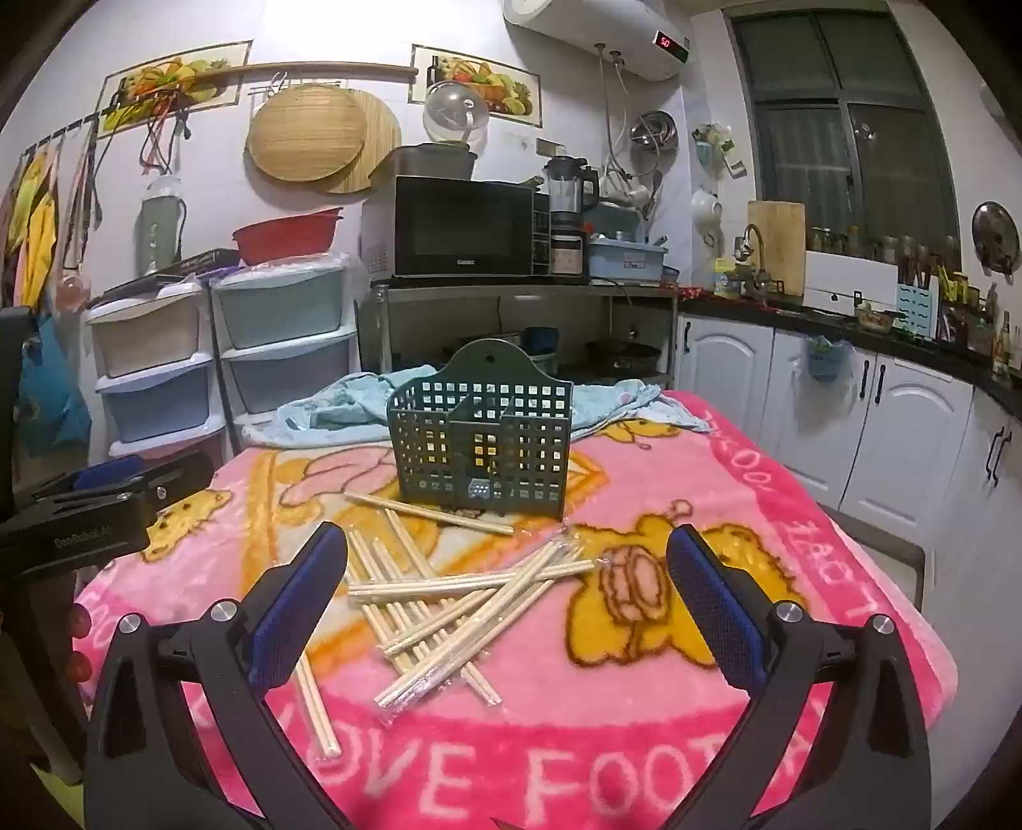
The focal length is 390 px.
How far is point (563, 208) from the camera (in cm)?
111.2
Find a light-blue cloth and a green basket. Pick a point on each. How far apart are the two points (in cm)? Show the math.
Light-blue cloth: pixel (345, 413), depth ≈ 59.7 cm
Green basket: pixel (480, 433), depth ≈ 36.3 cm
Difference in the image plane ≈ 23.7 cm
Depth difference = 59.7 - 36.3 = 23.4 cm
Total distance = √(difference in the image plane² + depth difference²) = √(23.7² + 23.4²) = 33.3 cm
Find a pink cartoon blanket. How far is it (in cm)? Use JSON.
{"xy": [615, 710], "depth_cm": 17.8}
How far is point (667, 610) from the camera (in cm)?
25.3
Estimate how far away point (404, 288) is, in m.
0.85
